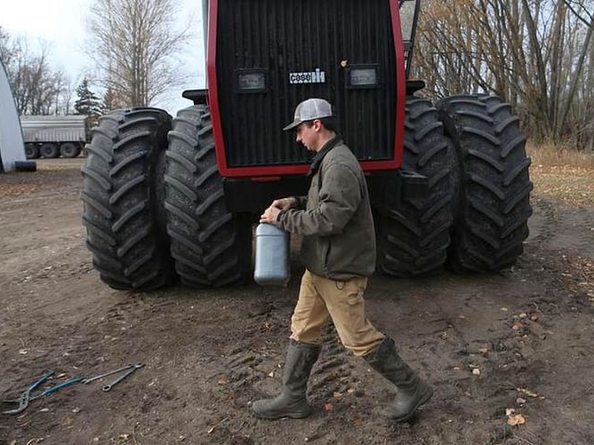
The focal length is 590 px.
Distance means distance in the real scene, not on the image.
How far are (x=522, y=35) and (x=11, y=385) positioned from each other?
26.0 meters

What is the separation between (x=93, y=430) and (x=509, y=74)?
26.0 meters

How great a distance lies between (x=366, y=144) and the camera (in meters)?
3.93

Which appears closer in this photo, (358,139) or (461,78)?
(358,139)

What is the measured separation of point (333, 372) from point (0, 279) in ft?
13.9

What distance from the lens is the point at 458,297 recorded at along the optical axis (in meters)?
4.74

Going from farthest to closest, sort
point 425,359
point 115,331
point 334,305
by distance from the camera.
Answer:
point 115,331 → point 425,359 → point 334,305

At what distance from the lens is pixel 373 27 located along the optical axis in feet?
12.5

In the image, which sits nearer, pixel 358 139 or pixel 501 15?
pixel 358 139

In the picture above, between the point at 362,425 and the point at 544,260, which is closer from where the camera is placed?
the point at 362,425

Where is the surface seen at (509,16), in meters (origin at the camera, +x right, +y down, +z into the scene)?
(8.87, -8.63, 24.37)

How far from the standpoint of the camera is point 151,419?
309 centimetres

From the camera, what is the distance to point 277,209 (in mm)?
3068

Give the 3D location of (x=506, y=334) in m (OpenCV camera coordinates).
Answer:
(1.45, 0.78, 4.03)

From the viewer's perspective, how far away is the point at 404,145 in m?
4.46

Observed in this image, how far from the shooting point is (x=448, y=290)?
4.91 meters

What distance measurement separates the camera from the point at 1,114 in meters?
21.5

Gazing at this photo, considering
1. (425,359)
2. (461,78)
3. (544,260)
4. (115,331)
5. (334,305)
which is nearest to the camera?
(334,305)

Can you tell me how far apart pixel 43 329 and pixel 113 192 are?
1175 millimetres

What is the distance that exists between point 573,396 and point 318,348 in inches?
55.6

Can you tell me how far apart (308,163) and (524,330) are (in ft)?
6.29

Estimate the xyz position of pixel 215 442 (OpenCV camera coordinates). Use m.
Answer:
(-0.39, 1.07, 2.84)

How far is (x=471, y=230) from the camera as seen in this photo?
473cm
